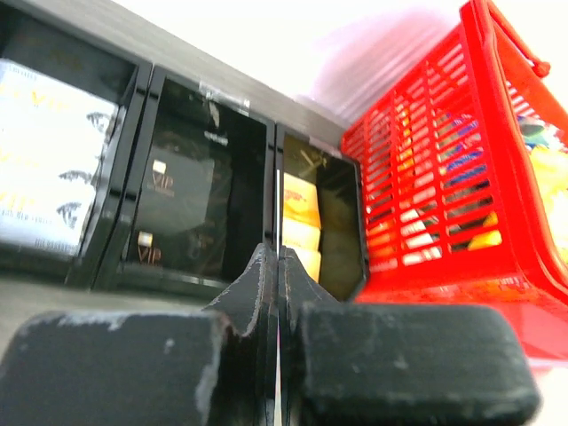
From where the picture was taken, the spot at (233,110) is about 12.7 in away.
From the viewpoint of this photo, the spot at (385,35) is 17.3 in away.
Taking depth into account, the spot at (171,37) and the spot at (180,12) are 1.3 in apart.
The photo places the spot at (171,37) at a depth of 15.9 in.
